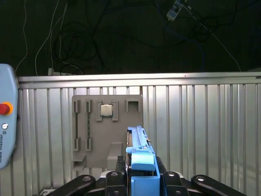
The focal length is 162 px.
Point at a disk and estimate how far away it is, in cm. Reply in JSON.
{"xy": [141, 157], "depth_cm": 13.2}
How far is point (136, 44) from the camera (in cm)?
131.1
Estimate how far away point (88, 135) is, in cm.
46.6
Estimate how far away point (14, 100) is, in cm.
44.3
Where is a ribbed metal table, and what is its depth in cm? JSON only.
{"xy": [195, 123], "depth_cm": 49.1}
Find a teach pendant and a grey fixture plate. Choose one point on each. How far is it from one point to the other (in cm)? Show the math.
Teach pendant: pixel (6, 123), depth ≈ 44.3 cm
Grey fixture plate: pixel (107, 130), depth ≈ 47.5 cm
Offset in the image plane ≈ 27.7 cm
Depth offset = 47.5 - 44.3 = 3.2 cm
Straight-line distance = sqrt(offset in the image plane^2 + depth offset^2) = sqrt(27.7^2 + 3.2^2) = 27.9 cm
